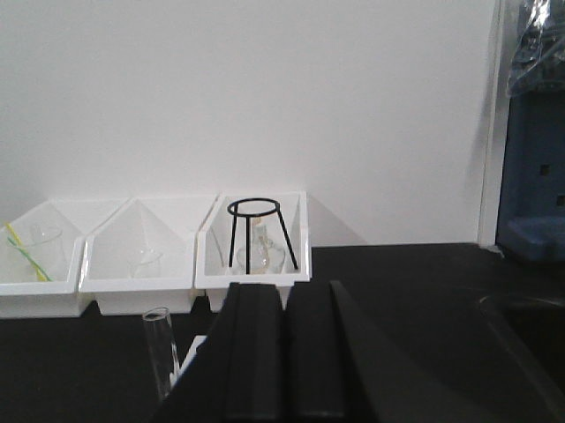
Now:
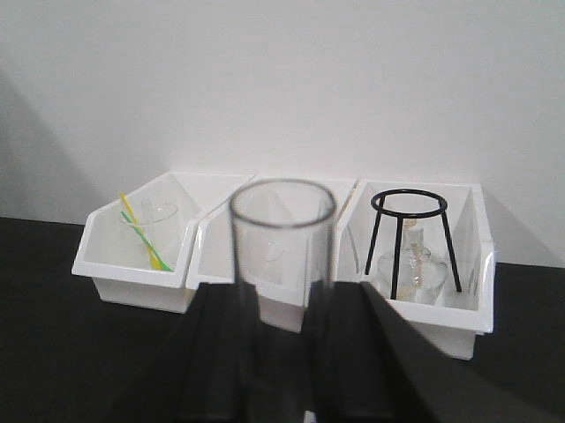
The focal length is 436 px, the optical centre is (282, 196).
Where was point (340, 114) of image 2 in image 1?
[199, 143]
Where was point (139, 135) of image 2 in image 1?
[14, 168]
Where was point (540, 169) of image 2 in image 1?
[343, 177]
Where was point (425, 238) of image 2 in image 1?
[268, 231]
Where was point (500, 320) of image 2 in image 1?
[323, 283]
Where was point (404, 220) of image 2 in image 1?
[251, 219]
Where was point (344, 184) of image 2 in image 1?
[207, 199]
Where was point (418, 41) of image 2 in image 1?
[252, 89]
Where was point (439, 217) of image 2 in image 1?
[275, 215]
